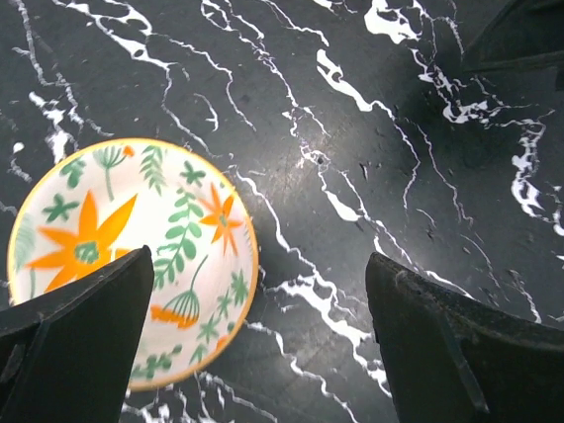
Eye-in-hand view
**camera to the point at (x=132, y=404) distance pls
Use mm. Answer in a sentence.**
Looking through the camera, the point at (x=132, y=404) is about 233 mm away.

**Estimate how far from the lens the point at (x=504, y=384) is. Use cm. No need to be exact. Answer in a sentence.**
From where the picture was taken, the point at (x=504, y=384) is about 6 cm away.

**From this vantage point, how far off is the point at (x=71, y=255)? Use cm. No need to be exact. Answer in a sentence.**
The distance from the camera to the point at (x=71, y=255) is 21 cm.

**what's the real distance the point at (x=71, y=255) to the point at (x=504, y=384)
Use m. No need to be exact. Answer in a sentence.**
A string stretched from the point at (x=71, y=255) to the point at (x=504, y=384) would measure 0.21 m.

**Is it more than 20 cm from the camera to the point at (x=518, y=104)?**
Yep

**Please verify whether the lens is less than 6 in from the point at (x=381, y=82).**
Nope

